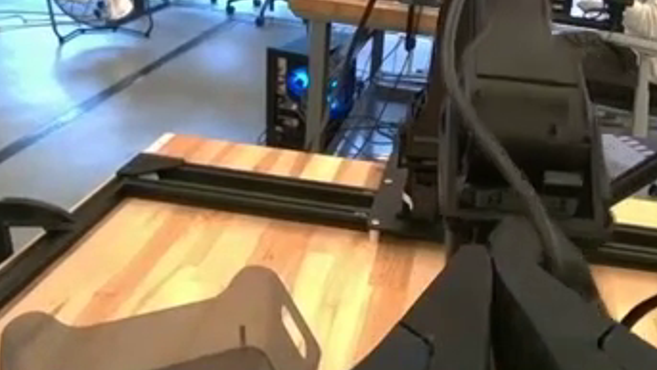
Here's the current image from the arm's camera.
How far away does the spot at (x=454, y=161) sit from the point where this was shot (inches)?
11.8 in or so.
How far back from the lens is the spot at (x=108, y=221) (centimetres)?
75.6 cm or so.
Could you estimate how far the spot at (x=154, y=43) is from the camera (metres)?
The camera is 4.267 m from the spot at (x=154, y=43).
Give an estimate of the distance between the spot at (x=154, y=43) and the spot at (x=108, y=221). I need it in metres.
I get 3.745 m.
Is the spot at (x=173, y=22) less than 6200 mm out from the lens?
Yes.
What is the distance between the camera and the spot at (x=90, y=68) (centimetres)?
About 379.3 cm.
